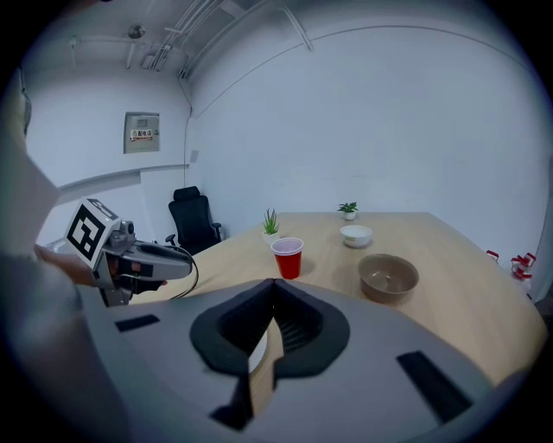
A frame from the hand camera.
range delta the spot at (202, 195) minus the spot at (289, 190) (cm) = 66.7
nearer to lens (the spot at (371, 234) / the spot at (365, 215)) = spot at (371, 234)
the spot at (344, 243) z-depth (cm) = 41.0
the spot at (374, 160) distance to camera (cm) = 63.7
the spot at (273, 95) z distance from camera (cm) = 83.6
